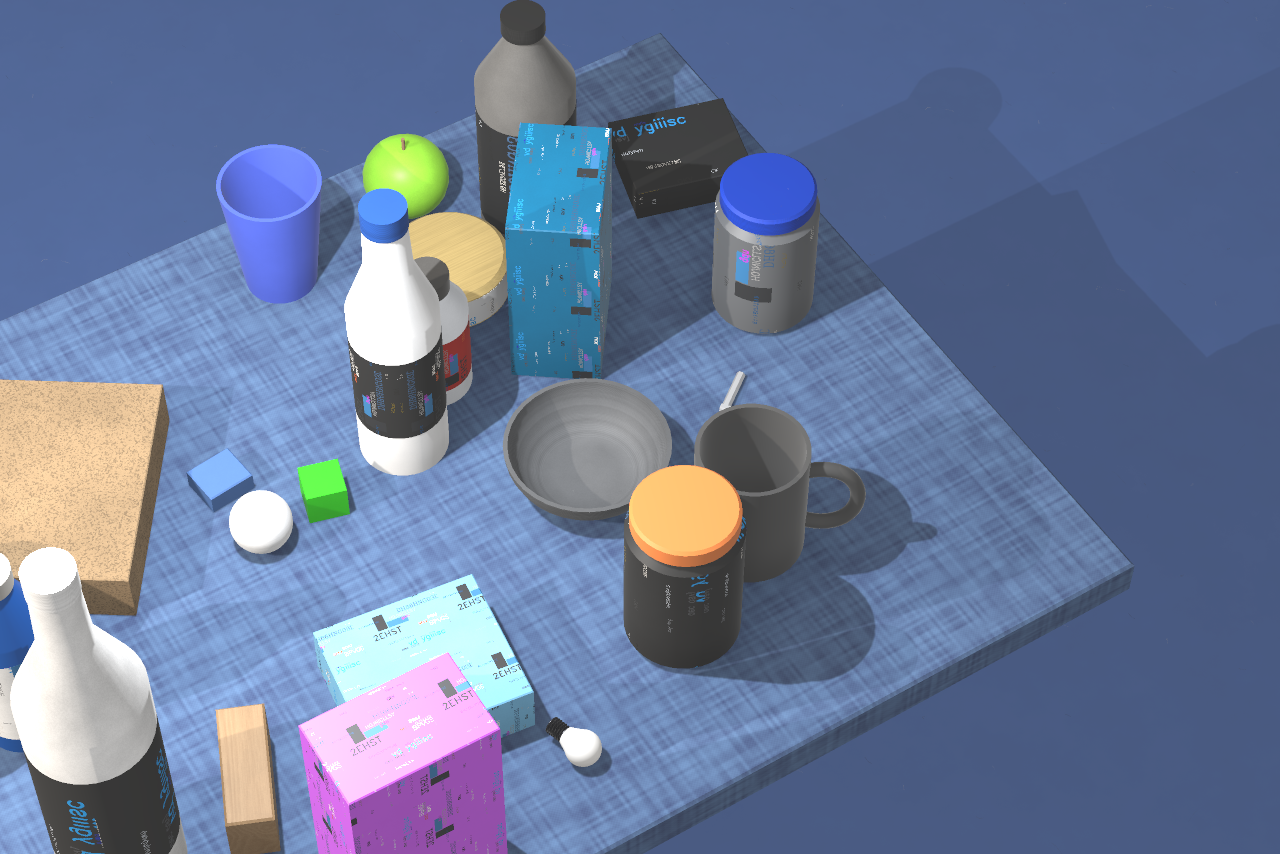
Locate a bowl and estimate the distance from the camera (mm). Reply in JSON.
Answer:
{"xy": [585, 447], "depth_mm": 1951}

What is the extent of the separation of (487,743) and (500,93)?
1.691 feet

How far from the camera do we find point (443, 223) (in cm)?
203.2

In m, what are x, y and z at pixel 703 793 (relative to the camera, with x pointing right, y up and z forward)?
(0.039, -0.224, 1.792)

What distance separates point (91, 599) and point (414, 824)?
0.327 meters

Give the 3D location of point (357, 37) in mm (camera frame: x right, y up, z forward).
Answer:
(-296, 408, 3066)

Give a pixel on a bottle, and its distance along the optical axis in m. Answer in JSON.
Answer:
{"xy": [89, 725], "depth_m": 1.585}

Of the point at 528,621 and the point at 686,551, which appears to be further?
the point at 528,621

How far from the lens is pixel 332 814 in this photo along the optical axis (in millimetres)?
1642

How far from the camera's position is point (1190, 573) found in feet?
8.693

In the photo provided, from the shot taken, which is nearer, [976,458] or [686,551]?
[686,551]

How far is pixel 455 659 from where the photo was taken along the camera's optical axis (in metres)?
1.805

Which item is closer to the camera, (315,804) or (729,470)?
(315,804)

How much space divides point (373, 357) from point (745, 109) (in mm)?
1223

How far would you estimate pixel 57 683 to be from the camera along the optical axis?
5.153ft

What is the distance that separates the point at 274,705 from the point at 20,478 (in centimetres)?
22.9

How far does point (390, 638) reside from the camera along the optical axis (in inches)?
71.41

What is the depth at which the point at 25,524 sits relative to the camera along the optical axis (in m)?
1.865

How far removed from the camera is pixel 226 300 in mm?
2034
